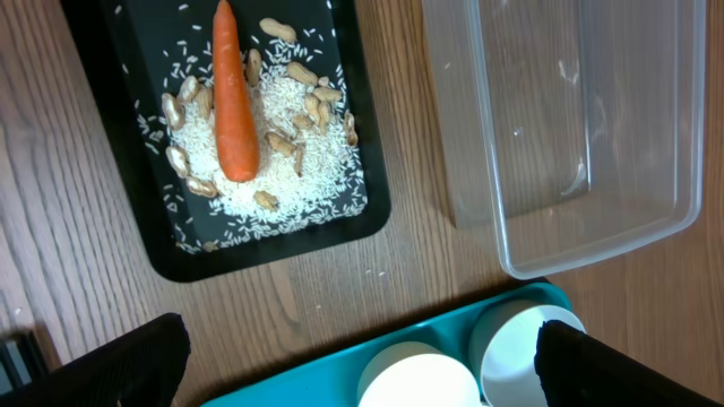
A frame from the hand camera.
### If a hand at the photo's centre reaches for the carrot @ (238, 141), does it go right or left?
left

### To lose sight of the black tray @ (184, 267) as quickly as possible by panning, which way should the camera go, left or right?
right

